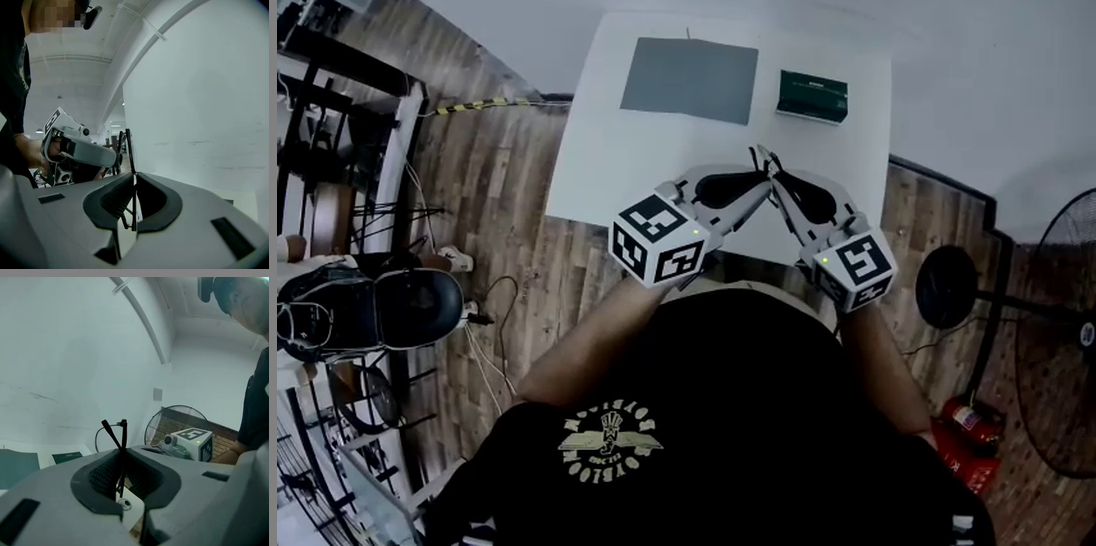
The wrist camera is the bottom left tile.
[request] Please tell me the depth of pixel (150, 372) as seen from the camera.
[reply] 116.0 cm
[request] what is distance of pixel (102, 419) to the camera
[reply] 70.7 cm
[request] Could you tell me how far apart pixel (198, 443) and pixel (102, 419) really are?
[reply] 68.9 cm
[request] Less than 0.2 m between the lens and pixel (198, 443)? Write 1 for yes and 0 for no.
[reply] 1
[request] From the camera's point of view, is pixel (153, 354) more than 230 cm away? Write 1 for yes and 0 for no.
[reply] 0
